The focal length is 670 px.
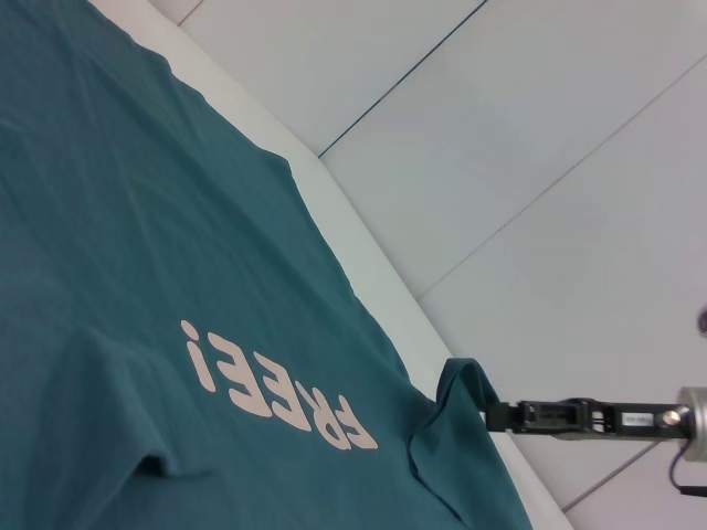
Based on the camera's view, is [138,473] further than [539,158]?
No

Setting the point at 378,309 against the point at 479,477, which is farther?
the point at 378,309

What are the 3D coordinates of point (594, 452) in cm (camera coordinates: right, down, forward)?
(31.1, 22.9, 85.2)

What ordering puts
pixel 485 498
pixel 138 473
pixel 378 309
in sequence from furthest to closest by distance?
pixel 378 309
pixel 485 498
pixel 138 473

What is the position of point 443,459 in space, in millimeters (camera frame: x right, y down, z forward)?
(76, 150, 532)

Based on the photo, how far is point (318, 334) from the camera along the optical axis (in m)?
0.518

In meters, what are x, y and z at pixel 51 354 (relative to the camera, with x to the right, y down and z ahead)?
(-0.106, 0.031, 0.245)

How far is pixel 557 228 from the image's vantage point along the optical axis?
983 millimetres

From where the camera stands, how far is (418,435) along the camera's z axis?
0.531 meters

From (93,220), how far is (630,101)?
0.863 m

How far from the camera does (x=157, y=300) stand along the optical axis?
34.1 cm

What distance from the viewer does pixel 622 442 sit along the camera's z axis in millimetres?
842

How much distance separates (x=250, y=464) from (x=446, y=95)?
37.73 inches

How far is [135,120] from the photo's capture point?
520 millimetres

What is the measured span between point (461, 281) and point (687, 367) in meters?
0.333

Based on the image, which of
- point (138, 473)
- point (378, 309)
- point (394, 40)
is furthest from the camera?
point (394, 40)

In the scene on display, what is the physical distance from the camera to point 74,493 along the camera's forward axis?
0.645 feet

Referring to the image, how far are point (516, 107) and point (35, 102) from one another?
0.835m

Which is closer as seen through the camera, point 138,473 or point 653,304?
point 138,473

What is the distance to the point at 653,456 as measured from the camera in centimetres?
81.6

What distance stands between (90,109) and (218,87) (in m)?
0.475

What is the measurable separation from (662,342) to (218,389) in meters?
0.697

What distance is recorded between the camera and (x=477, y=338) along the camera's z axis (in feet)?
3.254
